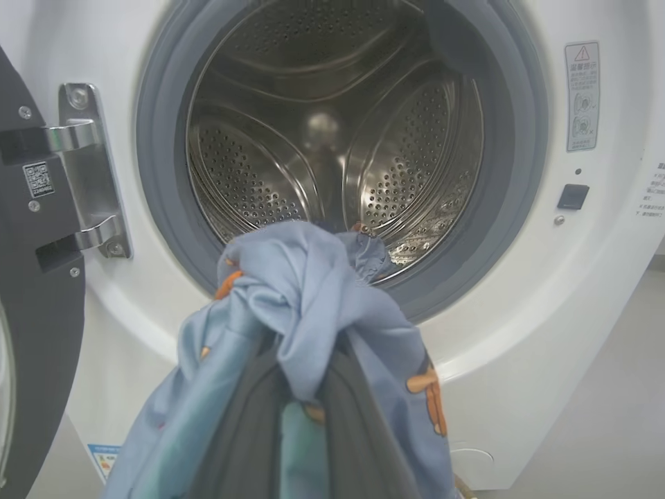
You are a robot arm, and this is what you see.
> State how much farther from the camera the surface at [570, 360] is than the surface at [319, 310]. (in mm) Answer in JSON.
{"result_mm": 284}
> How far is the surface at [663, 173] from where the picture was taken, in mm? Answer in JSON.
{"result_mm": 285}
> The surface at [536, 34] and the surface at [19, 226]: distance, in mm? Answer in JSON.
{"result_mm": 368}
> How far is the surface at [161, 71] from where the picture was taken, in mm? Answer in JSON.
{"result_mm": 236}
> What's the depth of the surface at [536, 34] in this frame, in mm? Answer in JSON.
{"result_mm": 251}
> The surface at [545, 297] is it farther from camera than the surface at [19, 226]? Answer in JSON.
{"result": true}
